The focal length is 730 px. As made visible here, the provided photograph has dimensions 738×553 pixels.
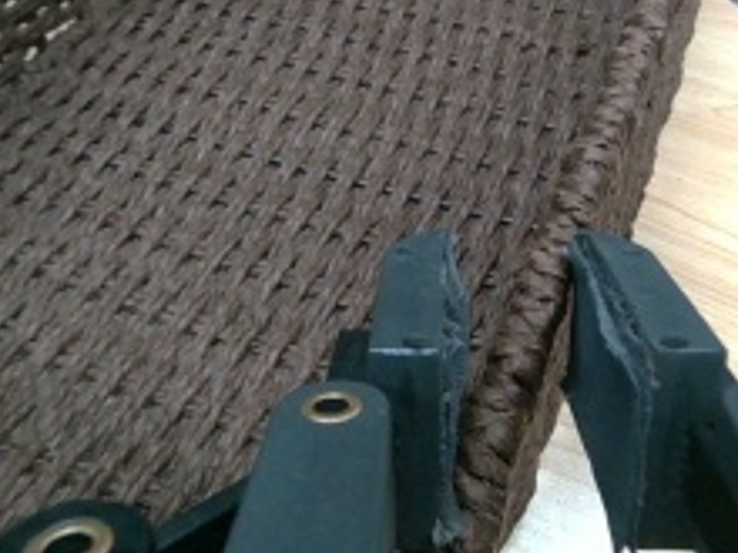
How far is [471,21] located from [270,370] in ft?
0.547

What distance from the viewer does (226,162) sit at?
0.867 feet

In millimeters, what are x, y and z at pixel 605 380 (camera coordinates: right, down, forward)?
(28, 12, 84)

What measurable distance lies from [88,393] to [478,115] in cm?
15.8

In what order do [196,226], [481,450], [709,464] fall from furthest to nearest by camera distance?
[196,226]
[481,450]
[709,464]

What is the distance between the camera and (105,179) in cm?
26.7

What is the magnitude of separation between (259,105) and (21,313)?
0.109 meters

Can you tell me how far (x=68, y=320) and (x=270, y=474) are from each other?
191 millimetres

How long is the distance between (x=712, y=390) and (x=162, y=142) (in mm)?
238

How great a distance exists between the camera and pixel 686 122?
281 millimetres

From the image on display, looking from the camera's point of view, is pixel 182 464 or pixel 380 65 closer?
pixel 182 464

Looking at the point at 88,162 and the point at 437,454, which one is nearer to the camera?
the point at 437,454

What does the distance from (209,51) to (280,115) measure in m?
0.052

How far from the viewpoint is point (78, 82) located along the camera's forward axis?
29.6 centimetres

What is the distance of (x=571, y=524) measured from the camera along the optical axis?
0.199 m

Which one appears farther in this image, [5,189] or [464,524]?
[5,189]

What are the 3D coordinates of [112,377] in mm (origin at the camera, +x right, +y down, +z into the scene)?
(-73, 29, 221)

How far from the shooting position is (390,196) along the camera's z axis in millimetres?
249

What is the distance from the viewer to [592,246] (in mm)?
99

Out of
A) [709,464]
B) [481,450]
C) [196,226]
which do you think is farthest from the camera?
[196,226]

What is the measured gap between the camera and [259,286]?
23.4 cm

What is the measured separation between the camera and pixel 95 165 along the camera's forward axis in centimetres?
27.0

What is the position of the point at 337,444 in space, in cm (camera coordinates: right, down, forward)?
(-0.3, 1.5, 6.6)
